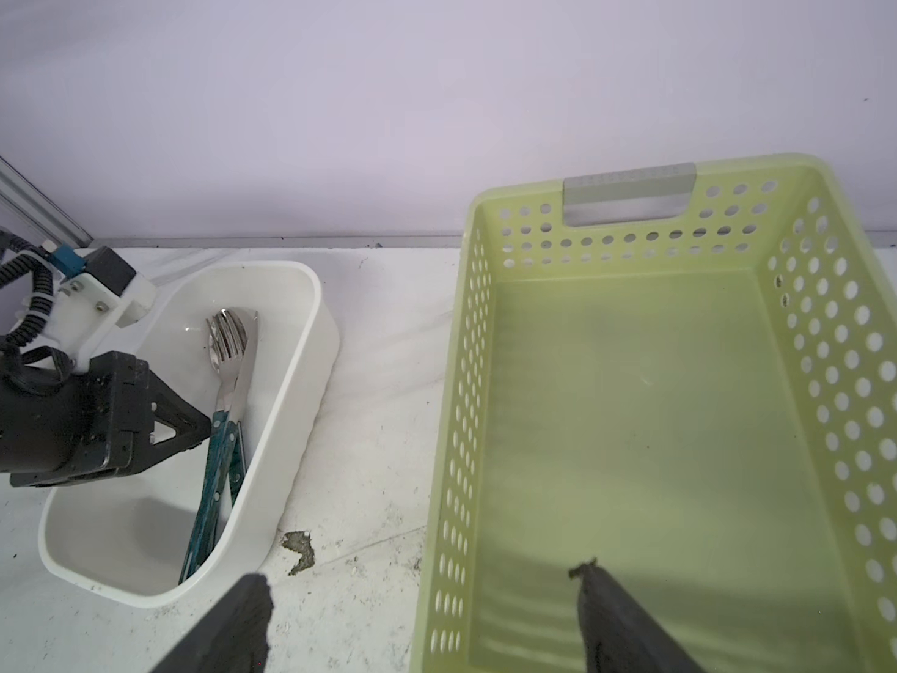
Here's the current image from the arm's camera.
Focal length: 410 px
Q1. Left or right: which way must the jaws travel to line up with the green basket at (x=699, y=419)? Format: JSON
A1. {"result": "right"}

Q2. Q: how far are the fingertips from the fork at (x=231, y=324) (centimeters)? No need to be exact. Format: JSON
A2. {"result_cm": 37}

Q3. how far do the fingers have to go forward to get to the green basket at (x=699, y=419)
Answer in centimeters. No need to be exact. Format: JSON
A3. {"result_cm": 15}

